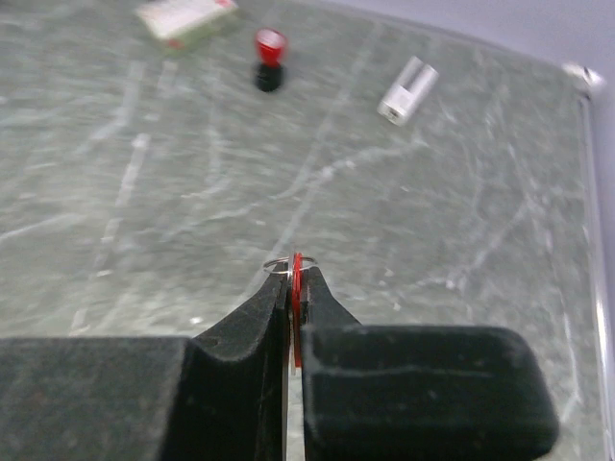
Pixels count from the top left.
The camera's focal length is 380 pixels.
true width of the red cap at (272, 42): 3.3 cm
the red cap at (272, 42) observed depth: 44.2 cm
